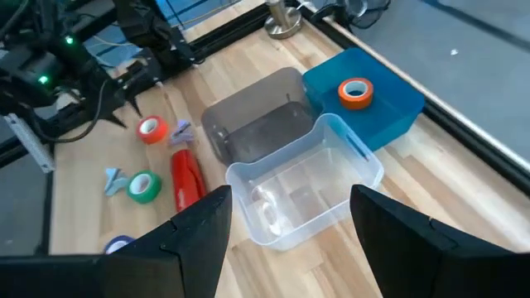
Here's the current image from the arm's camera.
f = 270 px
> Suppose you stand behind the camera facing the same way. Which shoulder, left or right, is the blue tray located at column 400, row 99 closer to?
right
> If the camera turned toward the orange tape roll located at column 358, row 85 and badly overshot, from which edge of the view would the orange tape roll leave, left or right?
left
> If someone blew on the blue tray located at column 400, row 99 from the side facing the middle of the photo, which way would it drift in the image, left or right?
right
> Suppose the planner mirrors the frame horizontally. Which side, left or right, holds the orange tape roll?
left
